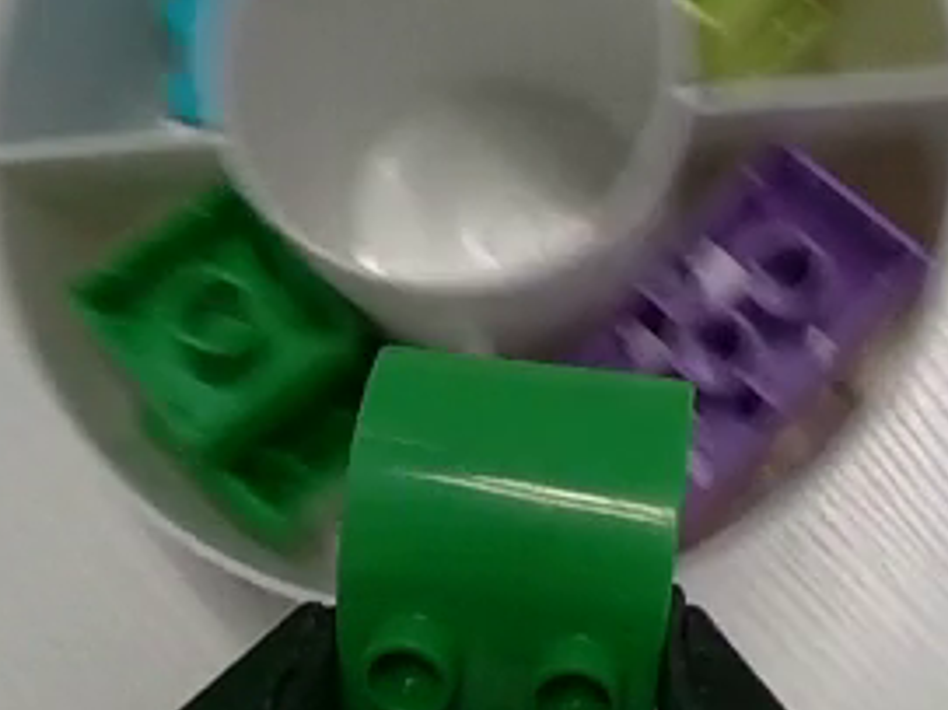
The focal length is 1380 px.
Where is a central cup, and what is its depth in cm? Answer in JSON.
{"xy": [446, 54], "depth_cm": 20.5}
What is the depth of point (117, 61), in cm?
22.8
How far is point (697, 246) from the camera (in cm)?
21.2
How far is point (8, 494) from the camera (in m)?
0.29
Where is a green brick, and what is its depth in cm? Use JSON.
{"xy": [515, 491], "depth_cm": 12.5}
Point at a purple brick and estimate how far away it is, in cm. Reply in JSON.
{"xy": [757, 309], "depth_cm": 21.0}
